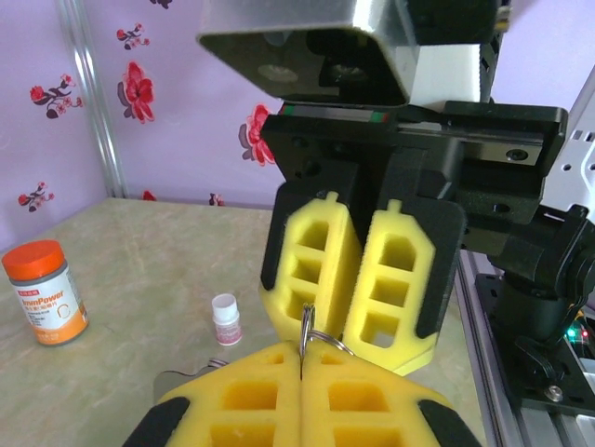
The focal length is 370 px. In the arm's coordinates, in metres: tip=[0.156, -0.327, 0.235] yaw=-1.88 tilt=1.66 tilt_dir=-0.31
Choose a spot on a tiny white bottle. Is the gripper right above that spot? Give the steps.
Tiny white bottle: at (226, 319)
Where the gripper would land: below the image
Offset right in the image ≈ -0.089 m
Offset up in the image ≈ 0.231 m
Image right, in the arm's axes = (cos(yaw), sin(yaw)) = (cos(-1.88), sin(-1.88)) = (-0.304, -0.953)
Image up, in the arm's axes = (-sin(yaw), cos(yaw)) = (0.953, -0.304)
Move = offset right · image right + offset up · image up = -0.089 · (-0.304, -0.953) + 0.231 · (0.953, -0.304) = (0.247, 0.015) m
New position = tip + move = (0.156, -0.327) + (0.247, 0.015) = (0.403, -0.312) m
Length of the move = √(0.247² + 0.015²) = 0.247 m
Lined up (within 0.02 m)? 0.247 ≥ 0.02, so no
